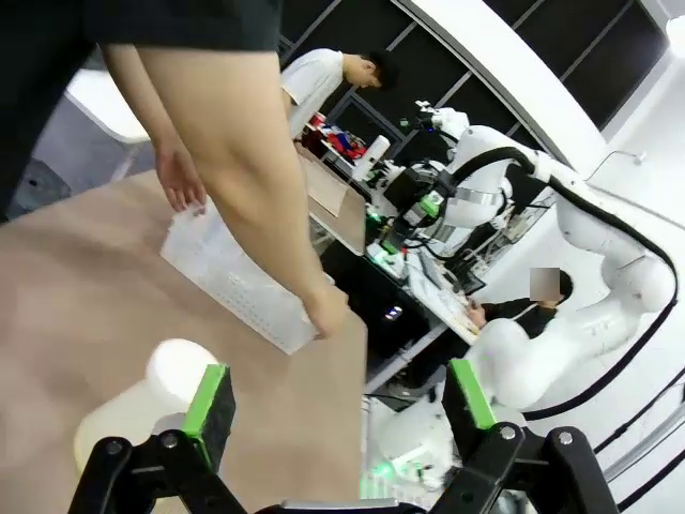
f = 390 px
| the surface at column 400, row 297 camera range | 114.0 in |
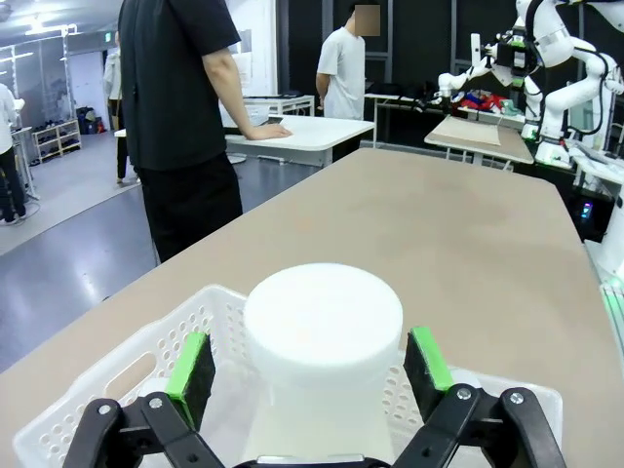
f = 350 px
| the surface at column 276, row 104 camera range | 150.2 in |
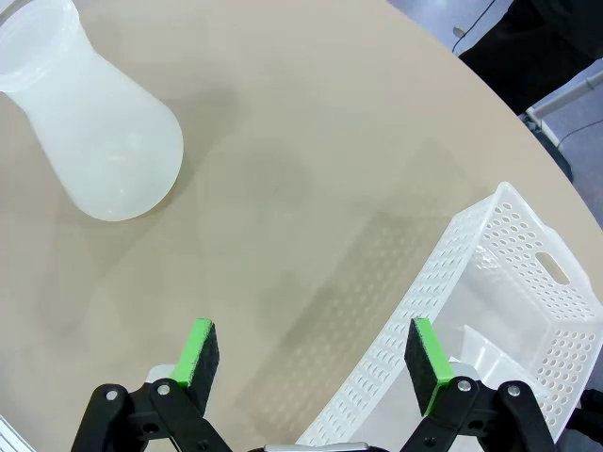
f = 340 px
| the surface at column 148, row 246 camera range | 9.6 in |
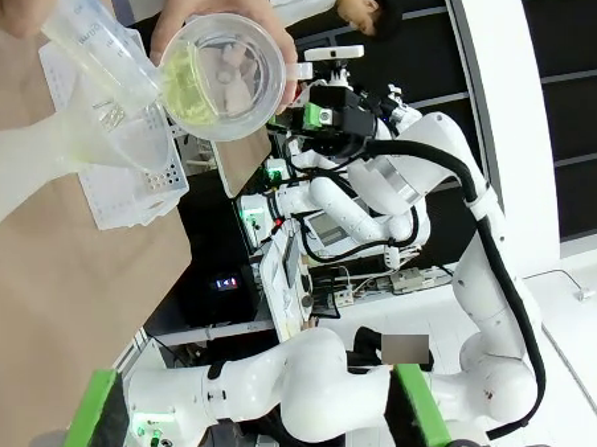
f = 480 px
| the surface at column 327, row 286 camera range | 174.7 in |
